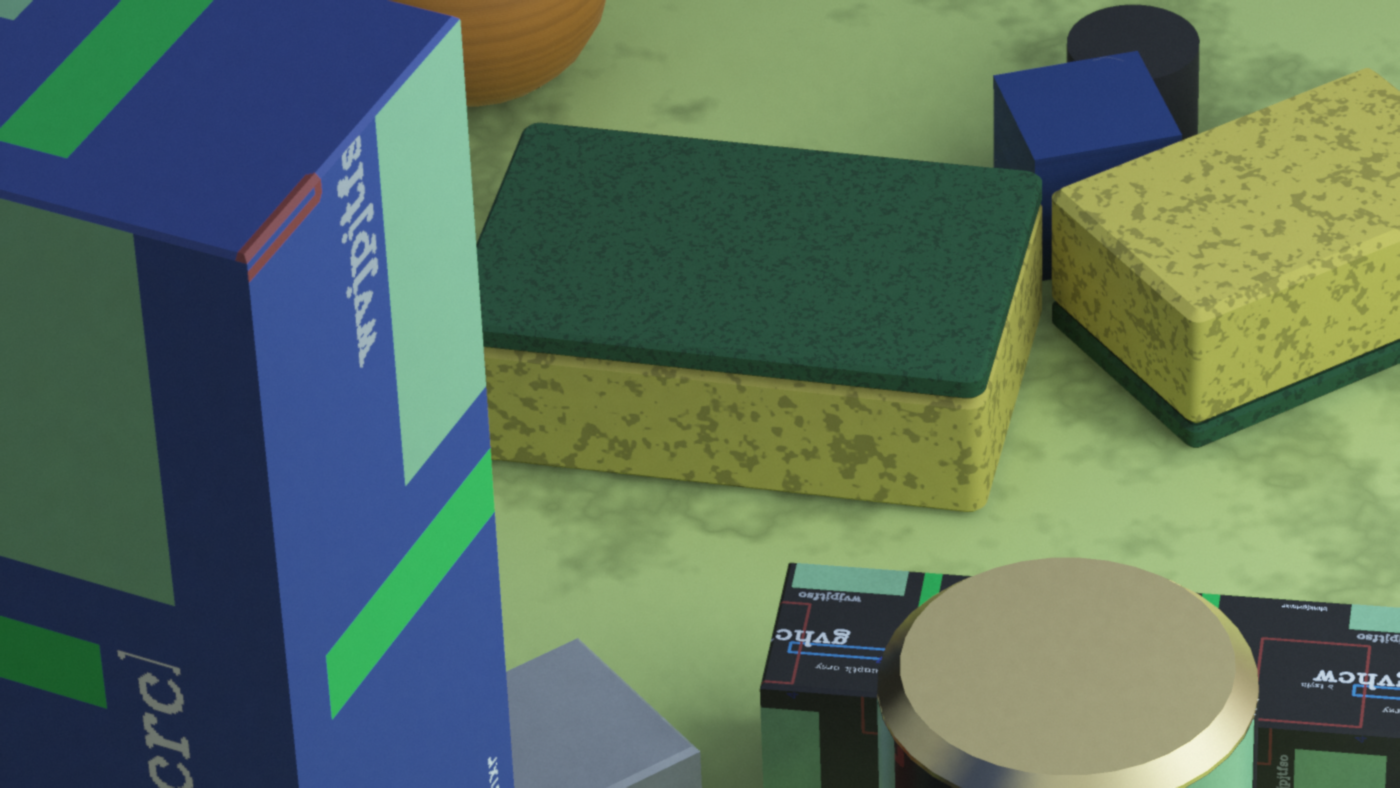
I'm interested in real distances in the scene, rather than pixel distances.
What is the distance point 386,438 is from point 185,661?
0.041 meters

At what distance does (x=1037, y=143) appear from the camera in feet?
4.406

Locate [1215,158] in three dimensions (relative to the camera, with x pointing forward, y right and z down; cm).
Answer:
(133.1, 11.1, -5.1)

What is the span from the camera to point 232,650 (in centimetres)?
83.9

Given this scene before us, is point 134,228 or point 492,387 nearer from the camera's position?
point 134,228

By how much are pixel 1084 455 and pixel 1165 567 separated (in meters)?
0.041

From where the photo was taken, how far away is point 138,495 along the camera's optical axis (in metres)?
0.829

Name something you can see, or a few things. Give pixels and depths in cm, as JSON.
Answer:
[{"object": "sponge", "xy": [758, 314], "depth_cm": 129.2}]

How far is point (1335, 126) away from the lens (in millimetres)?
1339

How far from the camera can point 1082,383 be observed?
4.362 feet

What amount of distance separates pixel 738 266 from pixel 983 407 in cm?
6.4

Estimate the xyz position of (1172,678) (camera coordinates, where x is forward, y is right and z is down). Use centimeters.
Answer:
(106.6, 8.1, 4.9)

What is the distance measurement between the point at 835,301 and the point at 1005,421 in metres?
0.047

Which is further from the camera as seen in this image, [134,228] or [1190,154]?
[1190,154]

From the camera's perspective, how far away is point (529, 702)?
3.975ft

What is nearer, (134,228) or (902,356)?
(134,228)

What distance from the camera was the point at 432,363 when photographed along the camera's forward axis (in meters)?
0.856

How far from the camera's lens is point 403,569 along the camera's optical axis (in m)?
0.864
